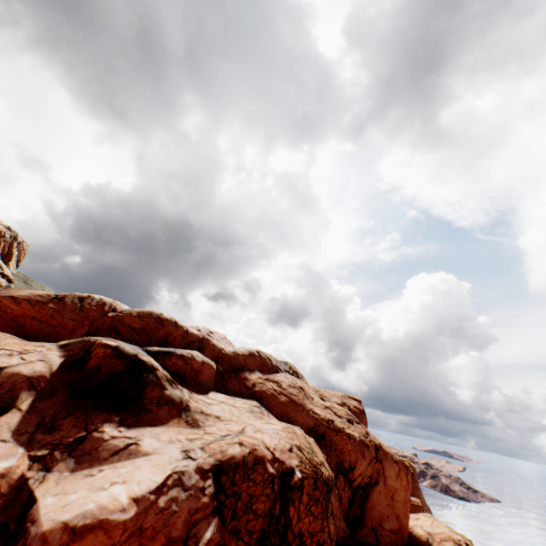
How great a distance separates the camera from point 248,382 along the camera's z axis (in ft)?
95.2

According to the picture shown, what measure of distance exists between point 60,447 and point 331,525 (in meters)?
15.5

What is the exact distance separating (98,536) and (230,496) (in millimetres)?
5793

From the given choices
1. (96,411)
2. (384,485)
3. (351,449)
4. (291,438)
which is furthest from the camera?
(384,485)

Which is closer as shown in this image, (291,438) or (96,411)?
(96,411)

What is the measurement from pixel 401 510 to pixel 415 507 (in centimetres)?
1811

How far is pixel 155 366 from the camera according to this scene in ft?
70.3

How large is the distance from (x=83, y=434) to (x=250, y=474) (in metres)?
9.43

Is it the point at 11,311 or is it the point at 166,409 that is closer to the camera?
the point at 166,409

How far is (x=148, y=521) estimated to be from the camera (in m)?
10.8

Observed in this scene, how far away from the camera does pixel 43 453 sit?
13.3m

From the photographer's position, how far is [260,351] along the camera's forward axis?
34.8 m

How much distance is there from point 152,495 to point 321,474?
33.6 feet

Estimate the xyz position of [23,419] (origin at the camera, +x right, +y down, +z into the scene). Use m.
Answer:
(-13.13, 7.70, 14.36)

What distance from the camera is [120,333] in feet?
84.7

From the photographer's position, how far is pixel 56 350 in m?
20.5

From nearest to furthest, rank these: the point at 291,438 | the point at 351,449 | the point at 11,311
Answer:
the point at 291,438
the point at 11,311
the point at 351,449

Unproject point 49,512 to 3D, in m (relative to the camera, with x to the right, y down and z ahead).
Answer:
(-8.63, 9.22, 10.52)

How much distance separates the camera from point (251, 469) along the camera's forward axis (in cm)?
1469

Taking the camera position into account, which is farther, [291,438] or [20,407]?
[291,438]

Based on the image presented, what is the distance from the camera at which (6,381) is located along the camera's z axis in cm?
1518

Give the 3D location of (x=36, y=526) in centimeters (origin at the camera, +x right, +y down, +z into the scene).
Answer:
(-871, 934, 1005)

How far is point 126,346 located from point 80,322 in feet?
25.5
